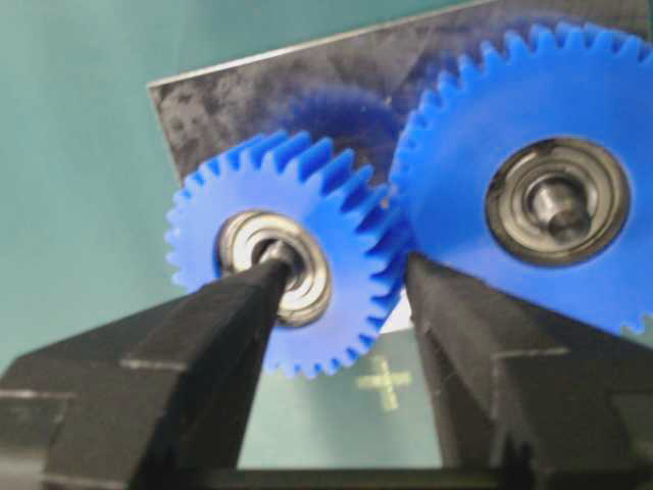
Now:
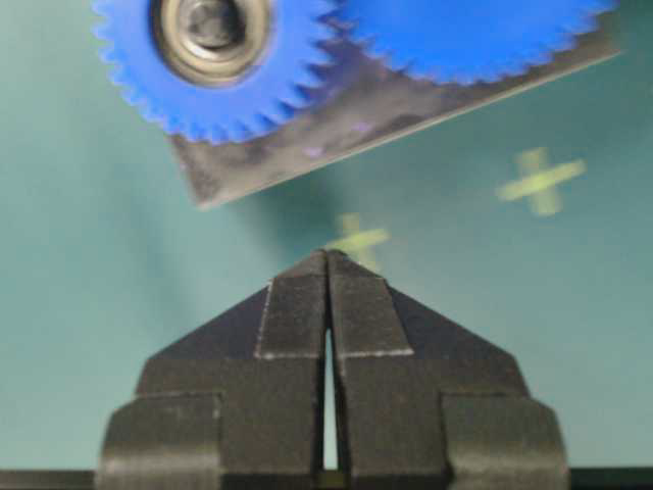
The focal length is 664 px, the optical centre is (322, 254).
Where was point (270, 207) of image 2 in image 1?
hidden
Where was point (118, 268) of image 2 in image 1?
hidden
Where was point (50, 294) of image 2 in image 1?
hidden
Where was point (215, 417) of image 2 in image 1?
on the gripper
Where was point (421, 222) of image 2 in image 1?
hidden
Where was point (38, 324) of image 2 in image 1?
hidden
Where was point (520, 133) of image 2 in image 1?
hidden
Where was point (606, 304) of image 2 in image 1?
hidden
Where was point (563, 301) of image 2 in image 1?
hidden
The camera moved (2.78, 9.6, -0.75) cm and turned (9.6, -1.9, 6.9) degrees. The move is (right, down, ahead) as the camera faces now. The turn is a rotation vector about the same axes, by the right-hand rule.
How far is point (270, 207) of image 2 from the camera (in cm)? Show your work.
Same point in image 1: hidden, so can't triangulate
Depth ~ 25.6 cm
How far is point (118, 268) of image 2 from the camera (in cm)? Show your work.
Same point in image 1: hidden, so can't triangulate
Depth ~ 27.2 cm
